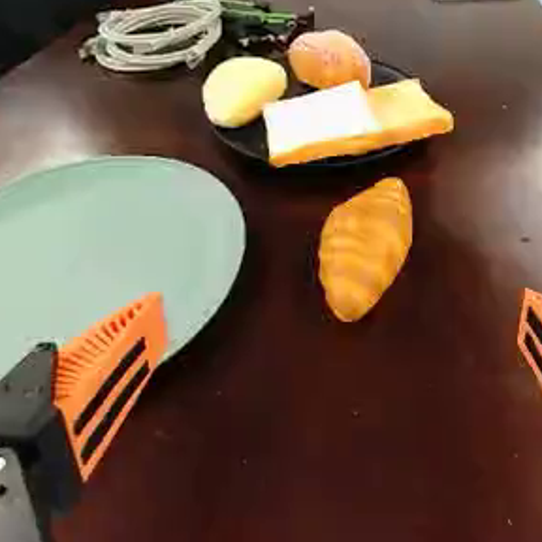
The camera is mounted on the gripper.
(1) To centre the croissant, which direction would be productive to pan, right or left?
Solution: right
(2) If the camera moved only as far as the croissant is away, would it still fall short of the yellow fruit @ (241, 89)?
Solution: yes
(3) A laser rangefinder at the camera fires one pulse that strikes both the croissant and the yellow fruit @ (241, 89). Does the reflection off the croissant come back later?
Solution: no
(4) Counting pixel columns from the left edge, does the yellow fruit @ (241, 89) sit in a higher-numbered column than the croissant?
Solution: no
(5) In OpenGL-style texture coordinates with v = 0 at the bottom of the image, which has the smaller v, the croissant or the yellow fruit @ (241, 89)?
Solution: the croissant
